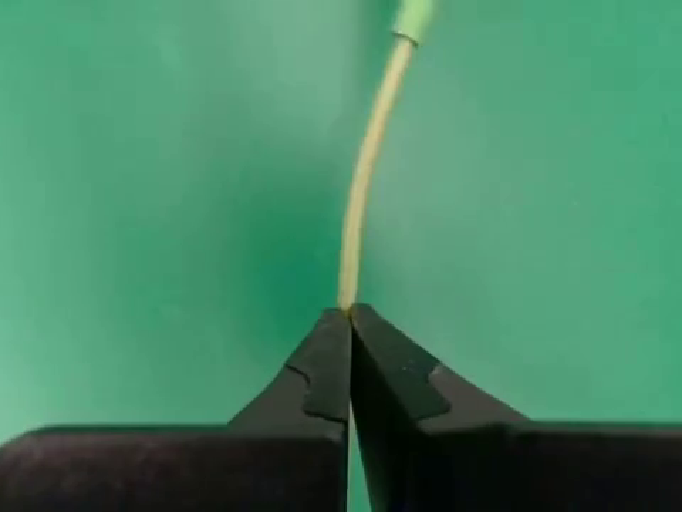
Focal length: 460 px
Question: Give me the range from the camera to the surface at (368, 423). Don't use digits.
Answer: nine centimetres

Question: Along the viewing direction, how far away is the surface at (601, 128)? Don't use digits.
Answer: fourteen centimetres

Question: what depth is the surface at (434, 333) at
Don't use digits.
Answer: fourteen centimetres

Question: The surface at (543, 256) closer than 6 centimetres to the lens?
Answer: no

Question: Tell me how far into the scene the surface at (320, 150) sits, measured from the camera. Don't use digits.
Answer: thirteen centimetres

